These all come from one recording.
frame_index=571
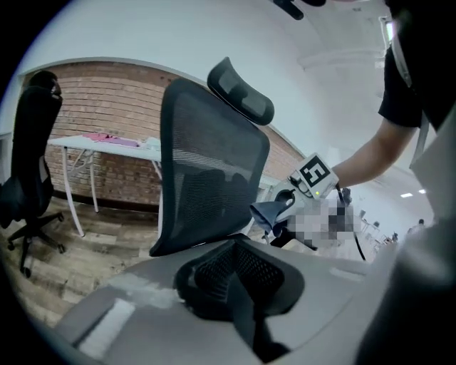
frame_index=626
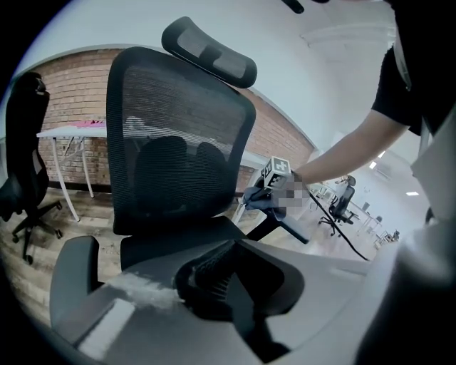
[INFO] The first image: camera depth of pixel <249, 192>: 0.497 meters
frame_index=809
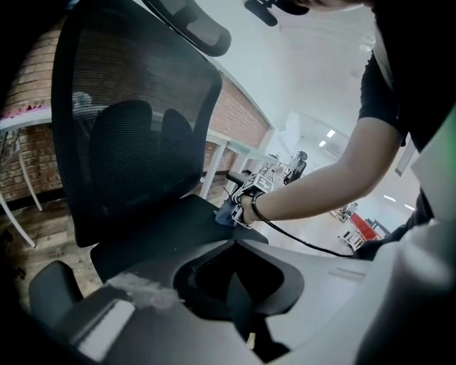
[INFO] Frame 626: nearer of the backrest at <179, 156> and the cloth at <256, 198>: the backrest
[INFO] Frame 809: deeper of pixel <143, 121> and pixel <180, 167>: pixel <180, 167>
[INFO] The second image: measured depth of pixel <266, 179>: 0.344 meters
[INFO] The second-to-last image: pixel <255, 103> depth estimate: 1.055 meters
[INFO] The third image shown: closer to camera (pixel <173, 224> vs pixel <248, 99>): pixel <173, 224>
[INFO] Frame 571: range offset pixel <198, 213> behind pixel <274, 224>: 0.055 meters
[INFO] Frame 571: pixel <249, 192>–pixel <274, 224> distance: 0.248 meters
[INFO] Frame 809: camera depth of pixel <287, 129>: 2.768 meters
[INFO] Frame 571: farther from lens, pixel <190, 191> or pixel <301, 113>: pixel <301, 113>
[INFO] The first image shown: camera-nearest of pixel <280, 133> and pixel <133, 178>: pixel <133, 178>
